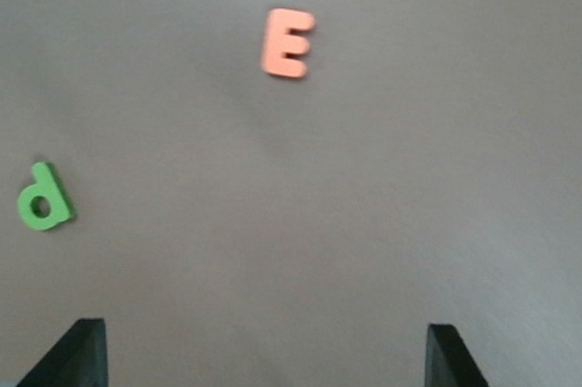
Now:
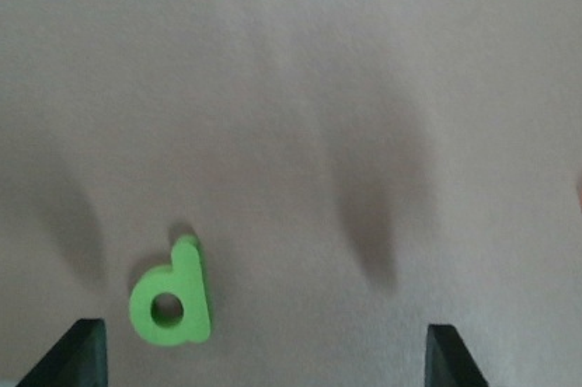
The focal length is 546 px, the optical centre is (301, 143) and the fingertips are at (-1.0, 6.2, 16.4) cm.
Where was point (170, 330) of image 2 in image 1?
[46, 218]
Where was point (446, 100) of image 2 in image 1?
[160, 34]
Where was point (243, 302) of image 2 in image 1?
[88, 192]
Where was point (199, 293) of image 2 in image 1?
[55, 190]
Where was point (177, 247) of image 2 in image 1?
[35, 168]
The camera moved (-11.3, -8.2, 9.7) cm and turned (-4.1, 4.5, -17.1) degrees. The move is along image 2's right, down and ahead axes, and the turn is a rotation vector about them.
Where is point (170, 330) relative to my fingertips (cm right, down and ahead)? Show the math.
Same point in image 1: (46, 218)
Lens distortion: small
With the camera's turn undone = (46, 218) rotated by (4.1, -4.5, 17.1) degrees = (-13, 94)
Disparity in y = 94 − 330 = -236 px
Pixels from centre = 94 − 143 = -49 px
Depth = (focal length × move down − pixels from centre × move ahead) ÷ disparity = (546 × (-8.2) − (-49) × 9.7) ÷ (-236) = (-4477.2 − (-475.3)) ÷ (-236) = -4001.9 ÷ (-236) = 17.0 cm
Right of the camera = (x − centre x) × depth ÷ focal length = (170 − 301) × 17.0 ÷ 546 = -4.1 cm
Down from the camera = (y − centre y) × depth ÷ focal length = (330 − 143) × 17.0 ÷ 546 = 5.8 cm
From the fingertips = (right, down, depth) − fingertips = (-4.1, 5.8, 17.0) − (-1.0, 6.2, 16.4) = (-3.1, -0.4, 0.6) cm
Between the fingers? maybe
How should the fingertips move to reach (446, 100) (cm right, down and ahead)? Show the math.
Same point in image 1: (160, 34)
Lens distortion: small
With the camera's turn undone = (160, 34) rotated by (4.1, -4.5, 17.1) degrees = (157, -55)
Disparity in x = 157 − 446 = -289 px
Pixels from centre = 157 − 301 = -144 px
Depth = (focal length × move right − pixels from centre × move ahead) ÷ disparity = (546 × (-11.3) − (-144) × 9.7) ÷ (-289) = (-6169.8 − (-1396.8)) ÷ (-289) = -4773 ÷ (-289) = 16.5 cm
Right of the camera = (x − centre x) × depth ÷ focal length = (446 − 301) × 16.5 ÷ 546 = 4.4 cm
Down from the camera = (y − centre y) × depth ÷ focal length = (100 − 143) × 16.5 ÷ 546 = -1.3 cm
From the fingertips = (right, down, depth) − fingertips = (4.4, -1.3, 16.5) − (-1.0, 6.2, 16.4) = (5.4, -7.5, 0.1) cm
Between the fingers? no
